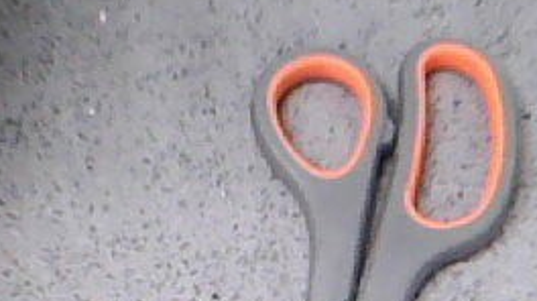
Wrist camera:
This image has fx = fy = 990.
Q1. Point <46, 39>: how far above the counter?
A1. around 0.0 in

